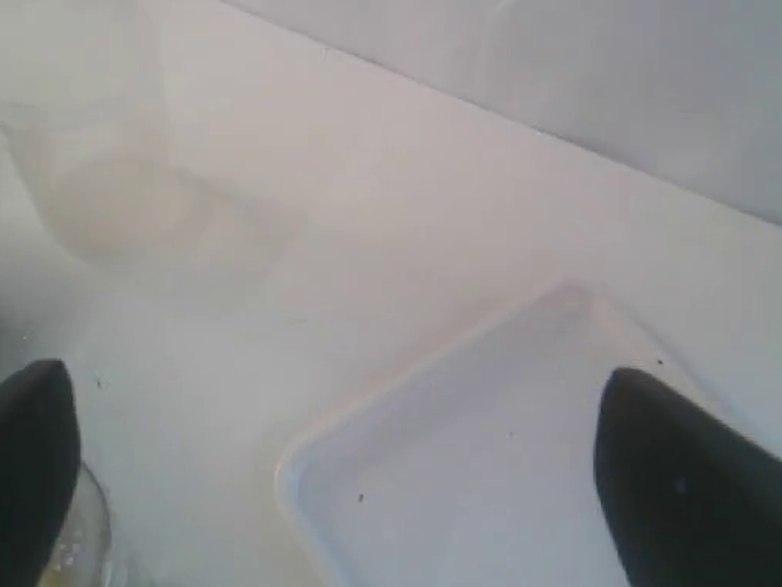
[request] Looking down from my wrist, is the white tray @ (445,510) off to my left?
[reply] Nope
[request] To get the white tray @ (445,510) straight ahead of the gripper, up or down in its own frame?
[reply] Down
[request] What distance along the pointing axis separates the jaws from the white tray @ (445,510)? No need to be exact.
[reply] 9 inches
